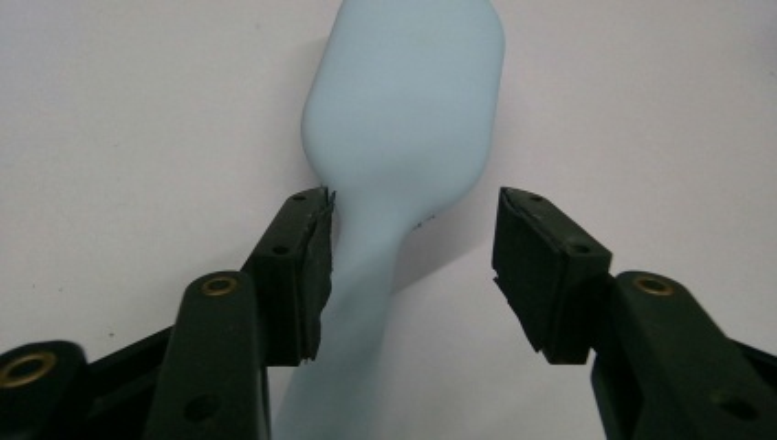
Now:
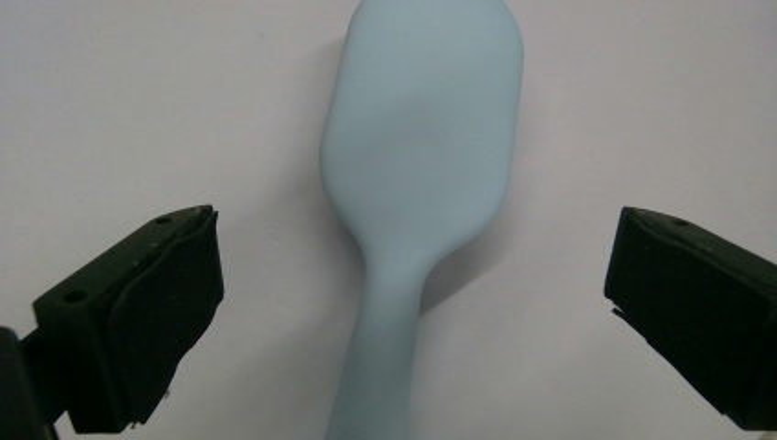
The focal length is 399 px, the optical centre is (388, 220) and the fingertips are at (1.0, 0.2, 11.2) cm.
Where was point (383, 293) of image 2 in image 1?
[361, 250]
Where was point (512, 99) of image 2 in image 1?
[492, 80]
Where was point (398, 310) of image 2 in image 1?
[375, 268]
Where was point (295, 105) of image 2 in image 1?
[282, 90]
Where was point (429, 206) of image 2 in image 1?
[409, 168]
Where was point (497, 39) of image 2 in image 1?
[478, 27]
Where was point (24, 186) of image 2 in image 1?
out of view
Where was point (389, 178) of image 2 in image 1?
[371, 141]
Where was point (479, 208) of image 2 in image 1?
[457, 173]
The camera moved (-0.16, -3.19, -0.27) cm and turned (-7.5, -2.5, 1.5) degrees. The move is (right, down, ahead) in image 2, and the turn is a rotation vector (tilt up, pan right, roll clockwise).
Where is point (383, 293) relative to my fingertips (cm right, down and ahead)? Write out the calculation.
In image 1: (361, 250)
Lens distortion: small
Without the rotation = (361, 250) rotated by (7.5, 2.5, -1.5) degrees = (379, 198)
Disparity in y = 198 - 293 = -95 px
Pixels from centre = 198 - 220 = -22 px
Depth = (focal length * move down - pixels from centre * move ahead) / disparity = (399 * (-3.19) - (-22) * (-0.27)) / (-95) = (-1272.81 - 5.94) / (-95) = -1278.75 / (-95) = 13.5 cm
Right of the camera = (x - centre x) * depth / focal length = (383 - 388) * 13.5 / 399 = -0.2 cm
Down from the camera = (y - centre y) * depth / focal length = (293 - 220) * 13.5 / 399 = 2.5 cm
Offset = (right, down, depth) - fingertips = (-0.2, 2.5, 13.5) - (1.0, 0.2, 11.2) = (-1.2, 2.3, 2.3) cm
Would the fingertips close on that exact spot? no
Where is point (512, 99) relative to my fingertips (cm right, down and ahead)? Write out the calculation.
In image 1: (492, 80)
Lens distortion: small
Without the rotation = (492, 80) rotated by (7.5, 2.5, -1.5) degrees = (513, 13)
Disparity in y = 13 - 99 = -86 px
Pixels from centre = 13 - 220 = -207 px
Depth = (focal length * move down - pixels from centre * move ahead) / disparity = (399 * (-3.19) - (-207) * (-0.27)) / (-86) = (-1272.81 - 55.89) / (-86) = -1328.7 / (-86) = 15.5 cm
Right of the camera = (x - centre x) * depth / focal length = (512 - 388) * 15.5 / 399 = 4.8 cm
Down from the camera = (y - centre y) * depth / focal length = (99 - 220) * 15.5 / 399 = -4.7 cm
Offset = (right, down, depth) - fingertips = (4.8, -4.7, 15.5) - (1.0, 0.2, 11.2) = (3.8, -4.9, 4.3) cm
Would the fingertips close on that exact spot? no
